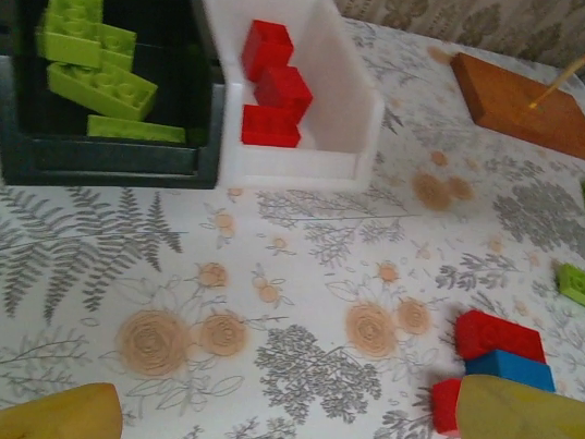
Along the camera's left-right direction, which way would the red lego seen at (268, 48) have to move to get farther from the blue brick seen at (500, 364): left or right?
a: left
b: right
a
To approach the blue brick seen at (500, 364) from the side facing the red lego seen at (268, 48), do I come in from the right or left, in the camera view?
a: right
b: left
b
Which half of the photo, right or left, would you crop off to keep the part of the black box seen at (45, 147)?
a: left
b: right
b
